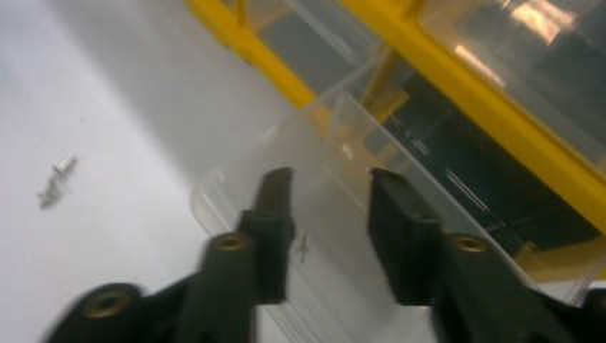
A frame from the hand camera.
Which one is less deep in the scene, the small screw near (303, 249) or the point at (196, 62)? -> The small screw near (303, 249).
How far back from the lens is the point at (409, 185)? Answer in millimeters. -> Roughly 91 millimeters.
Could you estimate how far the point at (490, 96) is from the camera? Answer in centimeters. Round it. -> Its depth is about 12 centimeters.
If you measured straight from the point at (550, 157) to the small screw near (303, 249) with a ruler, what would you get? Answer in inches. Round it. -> I get 6 inches.
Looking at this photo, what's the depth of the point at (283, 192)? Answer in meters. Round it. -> Estimated at 0.09 meters.
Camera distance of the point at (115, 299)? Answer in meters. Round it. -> It's roughly 0.06 meters from the lens.
